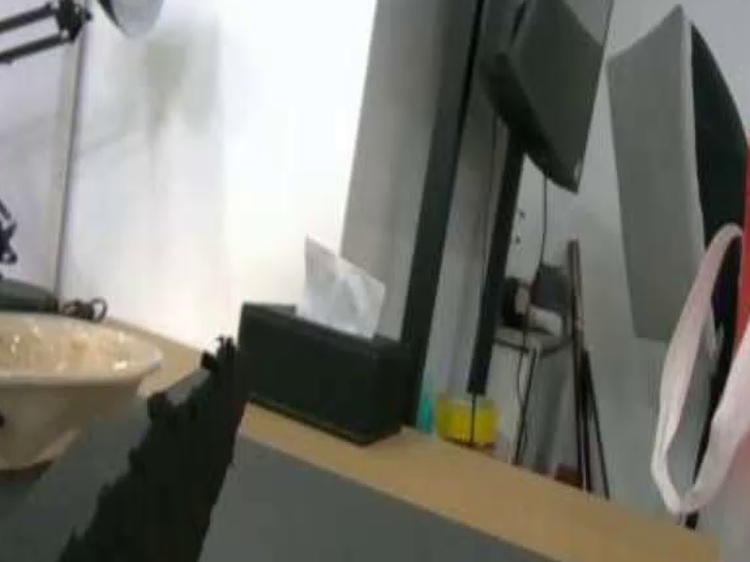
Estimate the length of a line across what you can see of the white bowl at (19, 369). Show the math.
Physical size ≈ 12.3 cm
Edges: (19, 314), (19, 468)
Apparent size = 468 - 314 = 154 px
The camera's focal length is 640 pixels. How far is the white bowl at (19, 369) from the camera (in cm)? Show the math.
Distance = focal length * physical size / apparent size = 640 * 12.3 / 154 = 51.1 cm
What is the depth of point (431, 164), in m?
1.09
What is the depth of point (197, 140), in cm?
109.8
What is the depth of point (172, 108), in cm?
111.1
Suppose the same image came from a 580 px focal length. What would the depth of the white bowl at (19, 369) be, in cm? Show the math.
Distance = focal length * physical size / apparent size = 580 * 12.3 / 154 = 46.3 cm
